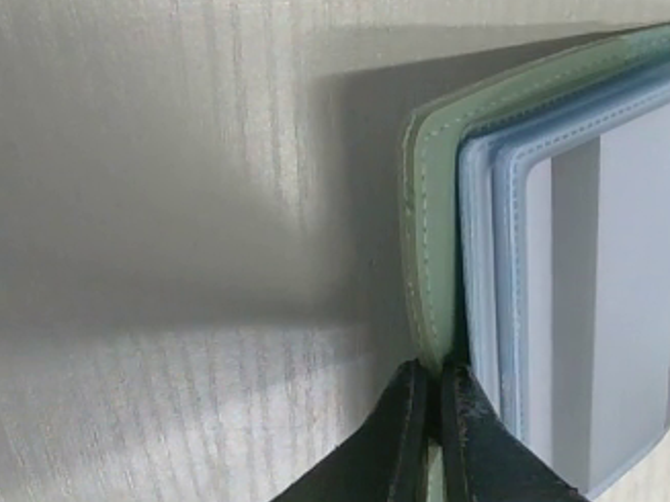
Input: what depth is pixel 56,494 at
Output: around 14.5 cm
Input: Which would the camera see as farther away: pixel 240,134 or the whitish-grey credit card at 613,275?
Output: the whitish-grey credit card at 613,275
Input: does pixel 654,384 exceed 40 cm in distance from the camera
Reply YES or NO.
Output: NO
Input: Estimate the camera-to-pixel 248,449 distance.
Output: around 15.7 cm
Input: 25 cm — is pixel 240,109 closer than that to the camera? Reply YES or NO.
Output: YES
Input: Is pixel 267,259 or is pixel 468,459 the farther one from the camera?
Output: pixel 267,259
